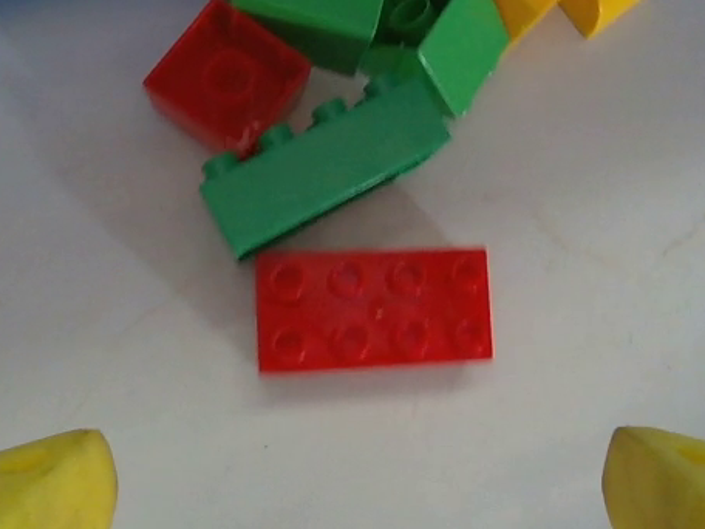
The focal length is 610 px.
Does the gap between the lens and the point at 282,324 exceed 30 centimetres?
Nope
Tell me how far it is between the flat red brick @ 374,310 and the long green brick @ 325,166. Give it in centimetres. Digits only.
4.0
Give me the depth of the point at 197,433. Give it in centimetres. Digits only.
16.9
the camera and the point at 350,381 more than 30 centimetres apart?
Nope
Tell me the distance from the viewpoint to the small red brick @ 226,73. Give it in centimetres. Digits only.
15.5
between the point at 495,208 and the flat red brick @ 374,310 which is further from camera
point at 495,208
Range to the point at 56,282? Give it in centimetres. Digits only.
16.5
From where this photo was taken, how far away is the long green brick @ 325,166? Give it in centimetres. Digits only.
14.9
